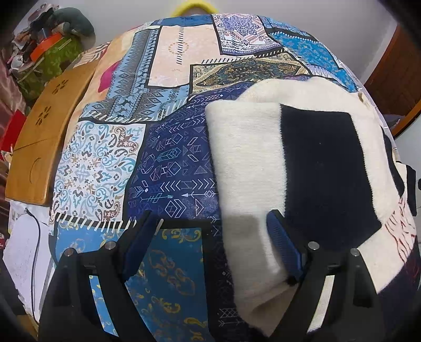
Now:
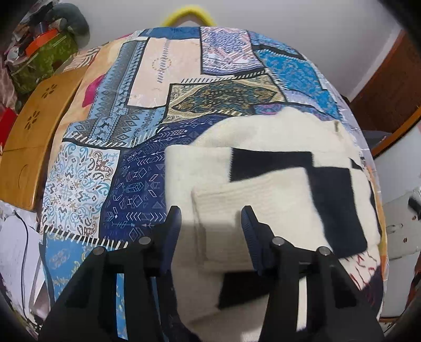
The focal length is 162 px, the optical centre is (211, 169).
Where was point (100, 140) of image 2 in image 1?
[122, 117]
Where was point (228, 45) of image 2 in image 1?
[242, 28]
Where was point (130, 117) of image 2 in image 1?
[153, 95]
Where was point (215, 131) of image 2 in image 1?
[258, 89]
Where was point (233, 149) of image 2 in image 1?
[280, 105]
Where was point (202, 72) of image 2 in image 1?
[221, 53]
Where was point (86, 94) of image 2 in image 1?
[102, 80]
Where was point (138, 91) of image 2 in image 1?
[158, 73]
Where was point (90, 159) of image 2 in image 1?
[111, 135]
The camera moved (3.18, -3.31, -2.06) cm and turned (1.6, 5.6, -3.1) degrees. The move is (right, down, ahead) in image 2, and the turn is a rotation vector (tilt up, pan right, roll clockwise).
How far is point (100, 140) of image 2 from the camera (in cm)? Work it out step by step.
Match in image 1: (122, 117)
Lens distortion: too large to triangulate
Depth by eye ≈ 21.8 cm
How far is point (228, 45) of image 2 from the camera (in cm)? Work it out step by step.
Match in image 1: (242, 28)
Lens distortion: too large to triangulate
Depth by eye ≈ 38.4 cm
